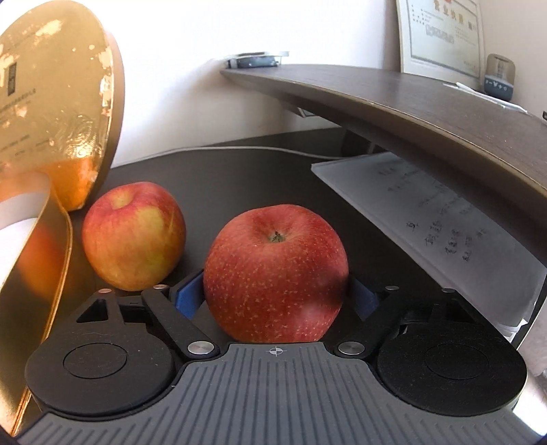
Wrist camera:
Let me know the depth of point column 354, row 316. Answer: 146 millimeters
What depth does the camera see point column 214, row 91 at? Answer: 367 millimeters
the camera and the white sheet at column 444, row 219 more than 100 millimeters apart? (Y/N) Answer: Y
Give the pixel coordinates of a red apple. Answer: column 275, row 274
